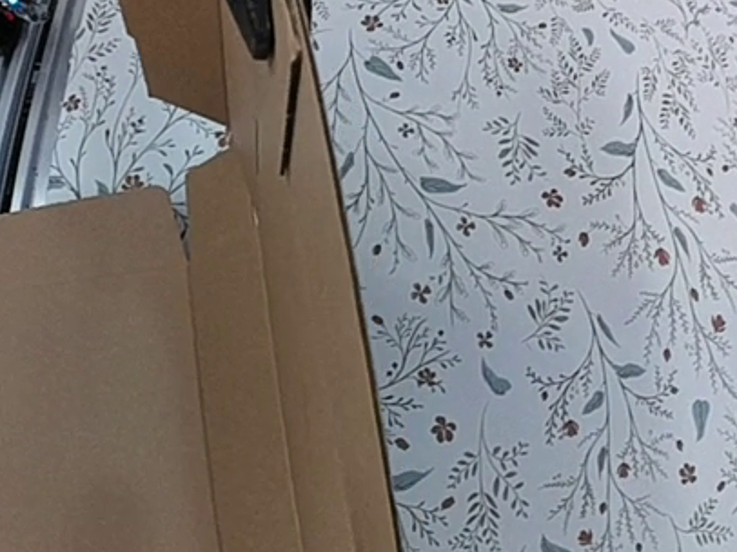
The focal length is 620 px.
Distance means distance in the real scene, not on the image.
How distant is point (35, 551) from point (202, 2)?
0.33 m

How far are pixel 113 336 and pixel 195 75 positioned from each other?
16.7 cm

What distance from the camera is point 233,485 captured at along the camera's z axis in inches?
12.84

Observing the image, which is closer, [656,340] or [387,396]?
[387,396]

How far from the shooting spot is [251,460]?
0.33 metres

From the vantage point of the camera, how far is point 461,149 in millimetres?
465

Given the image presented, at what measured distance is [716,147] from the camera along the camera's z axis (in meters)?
0.52

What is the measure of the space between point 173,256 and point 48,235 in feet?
0.31

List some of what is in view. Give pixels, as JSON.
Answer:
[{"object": "folded strip", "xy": [298, 318]}]

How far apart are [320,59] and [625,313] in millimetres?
308

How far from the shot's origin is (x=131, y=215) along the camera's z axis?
1.256ft

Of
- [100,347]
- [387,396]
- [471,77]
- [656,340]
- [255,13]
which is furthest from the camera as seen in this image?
[471,77]

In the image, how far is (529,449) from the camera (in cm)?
39.9

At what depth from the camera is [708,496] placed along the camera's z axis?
1.339 feet

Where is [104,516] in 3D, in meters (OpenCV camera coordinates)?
(-0.156, 0.144, 0.327)

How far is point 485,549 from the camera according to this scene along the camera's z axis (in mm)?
372

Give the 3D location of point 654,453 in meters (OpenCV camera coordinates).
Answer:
(0.213, 0.128, 0.412)

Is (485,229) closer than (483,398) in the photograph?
No
